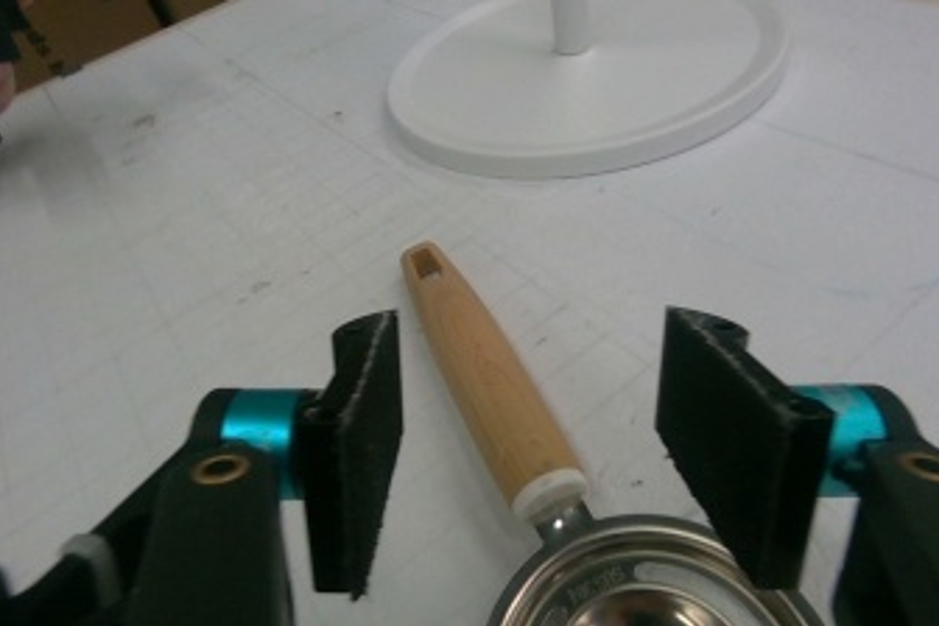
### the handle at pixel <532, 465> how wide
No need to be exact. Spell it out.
Two centimetres.

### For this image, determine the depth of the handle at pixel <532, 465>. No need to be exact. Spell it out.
Fifteen centimetres.

